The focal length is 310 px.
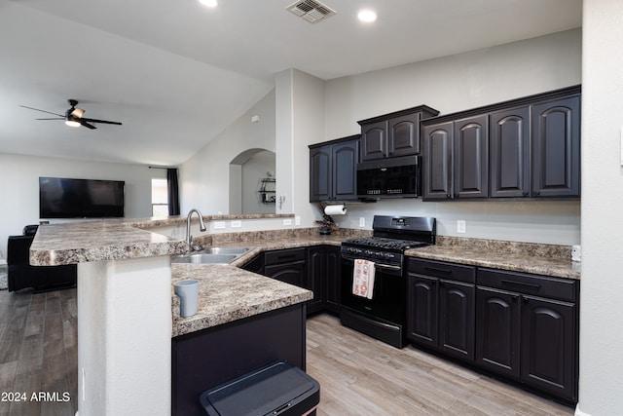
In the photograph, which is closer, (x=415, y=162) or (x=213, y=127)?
(x=415, y=162)

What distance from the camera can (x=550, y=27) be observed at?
241cm

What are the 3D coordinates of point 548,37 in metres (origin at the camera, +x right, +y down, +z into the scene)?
(1.89, -1.36, 2.48)

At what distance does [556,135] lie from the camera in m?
2.15

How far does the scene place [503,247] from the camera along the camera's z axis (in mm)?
2703

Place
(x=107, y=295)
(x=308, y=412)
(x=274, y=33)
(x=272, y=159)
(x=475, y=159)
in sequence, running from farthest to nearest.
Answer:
(x=272, y=159) → (x=274, y=33) → (x=475, y=159) → (x=308, y=412) → (x=107, y=295)

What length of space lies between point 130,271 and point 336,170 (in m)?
3.08

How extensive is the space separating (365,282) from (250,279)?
64.4 inches

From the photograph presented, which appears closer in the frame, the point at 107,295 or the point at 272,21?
the point at 107,295

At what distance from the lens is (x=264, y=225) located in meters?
3.72

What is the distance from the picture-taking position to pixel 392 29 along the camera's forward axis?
108 inches

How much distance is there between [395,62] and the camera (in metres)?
3.41

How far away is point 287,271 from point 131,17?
2.94m

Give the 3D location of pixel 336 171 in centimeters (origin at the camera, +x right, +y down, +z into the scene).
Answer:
(30, -43, 375)

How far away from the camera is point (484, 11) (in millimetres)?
2328

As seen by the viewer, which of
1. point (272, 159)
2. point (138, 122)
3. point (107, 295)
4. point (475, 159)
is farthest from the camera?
point (272, 159)

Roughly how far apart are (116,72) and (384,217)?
156 inches

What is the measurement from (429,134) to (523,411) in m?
2.16

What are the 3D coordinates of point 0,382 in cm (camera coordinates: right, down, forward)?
(-226, 127, 226)

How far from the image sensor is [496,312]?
7.25ft

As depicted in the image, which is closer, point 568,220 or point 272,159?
point 568,220

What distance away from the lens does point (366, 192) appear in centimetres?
338

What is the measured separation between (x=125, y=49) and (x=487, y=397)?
4954 mm
